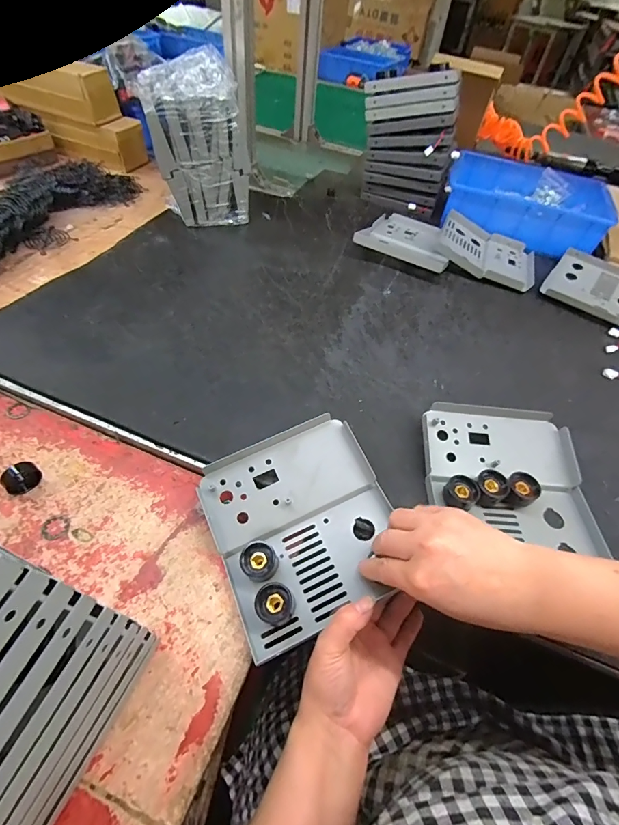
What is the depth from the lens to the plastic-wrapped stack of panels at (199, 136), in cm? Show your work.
Edges: (178, 56), (224, 226)
Physical size parallel to the image plane ≈ 30.0 cm
Size in pixels = sqrt((224 - 178)^2 + (226 - 56)^2) = 176 px
Focal length ≈ 400 px
Depth = focal length * physical size / size in pixels = 400 * 30.0 / 176 = 68.2 cm
